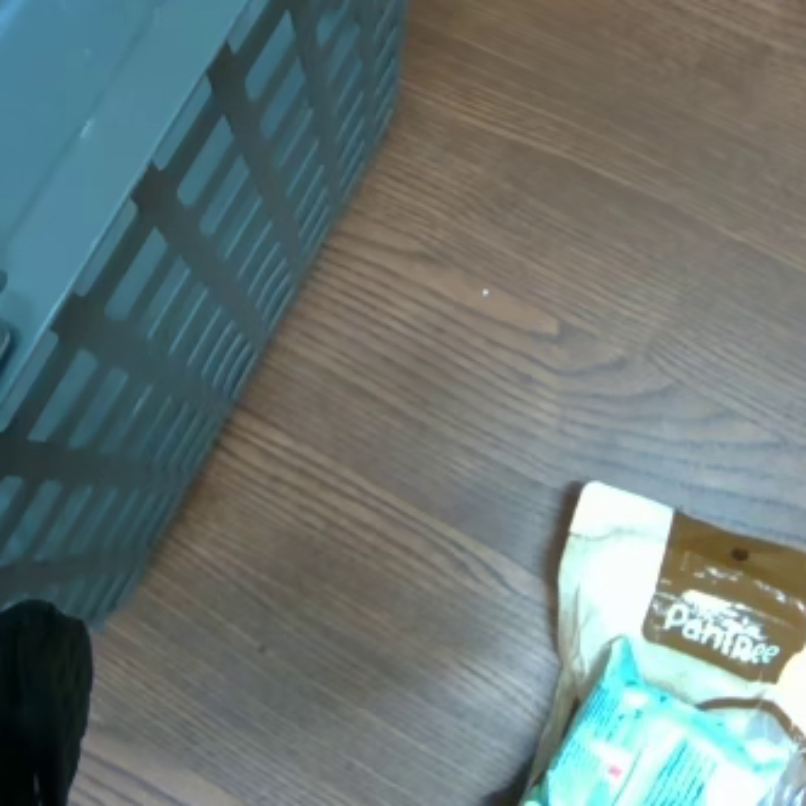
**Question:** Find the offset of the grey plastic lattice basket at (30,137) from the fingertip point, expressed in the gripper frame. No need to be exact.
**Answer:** 23 cm left, 0 cm up and 36 cm forward from the fingertips.

